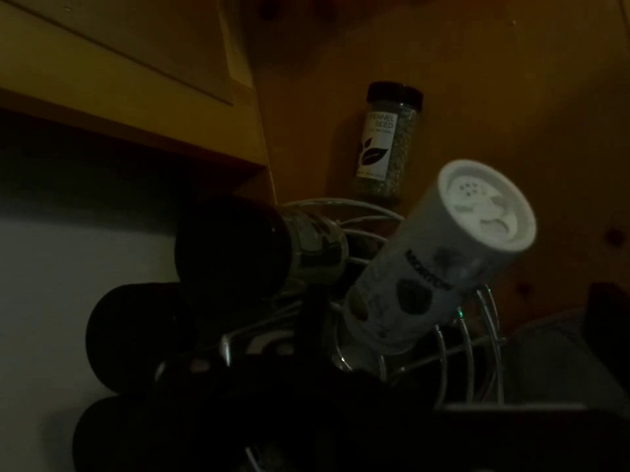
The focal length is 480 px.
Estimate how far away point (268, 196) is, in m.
0.43
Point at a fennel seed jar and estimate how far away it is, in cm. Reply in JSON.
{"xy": [389, 140], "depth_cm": 36.6}
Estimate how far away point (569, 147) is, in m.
0.37
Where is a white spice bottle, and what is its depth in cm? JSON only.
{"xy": [420, 275], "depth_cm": 17.9}
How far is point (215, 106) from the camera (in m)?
0.38
